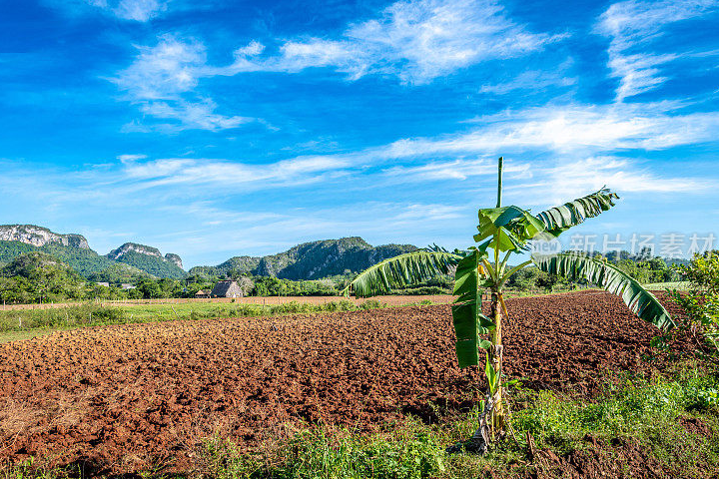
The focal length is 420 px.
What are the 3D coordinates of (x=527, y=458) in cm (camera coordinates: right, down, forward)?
(190, 248, 476)

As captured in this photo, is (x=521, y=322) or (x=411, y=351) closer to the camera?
(x=411, y=351)

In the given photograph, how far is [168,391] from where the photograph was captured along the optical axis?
30.0 feet

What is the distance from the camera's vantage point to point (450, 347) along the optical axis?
40.9ft

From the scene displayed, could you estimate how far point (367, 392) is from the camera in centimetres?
825

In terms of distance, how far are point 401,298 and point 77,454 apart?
36.4 meters

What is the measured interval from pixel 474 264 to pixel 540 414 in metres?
2.34

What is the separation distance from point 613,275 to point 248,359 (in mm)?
9804

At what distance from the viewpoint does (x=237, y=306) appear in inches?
1272

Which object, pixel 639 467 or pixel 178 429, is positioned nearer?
pixel 639 467

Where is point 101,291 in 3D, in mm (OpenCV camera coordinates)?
(-26727, 5481, 43367)

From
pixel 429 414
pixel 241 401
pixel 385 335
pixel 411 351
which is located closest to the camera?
pixel 429 414

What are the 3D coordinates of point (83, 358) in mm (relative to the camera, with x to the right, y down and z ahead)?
(-8680, 3767, 13120)

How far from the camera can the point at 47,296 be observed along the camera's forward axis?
34609 millimetres

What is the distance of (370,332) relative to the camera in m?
16.6

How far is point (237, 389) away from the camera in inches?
355

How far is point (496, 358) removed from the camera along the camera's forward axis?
17.3 ft

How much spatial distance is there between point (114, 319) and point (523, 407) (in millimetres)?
24164

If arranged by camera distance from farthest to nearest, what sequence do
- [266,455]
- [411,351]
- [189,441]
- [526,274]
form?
[526,274], [411,351], [189,441], [266,455]

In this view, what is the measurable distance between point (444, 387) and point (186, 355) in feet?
29.2

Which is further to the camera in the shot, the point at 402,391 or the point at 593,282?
the point at 402,391

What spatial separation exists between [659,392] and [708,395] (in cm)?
73

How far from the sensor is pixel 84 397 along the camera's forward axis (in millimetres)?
8946
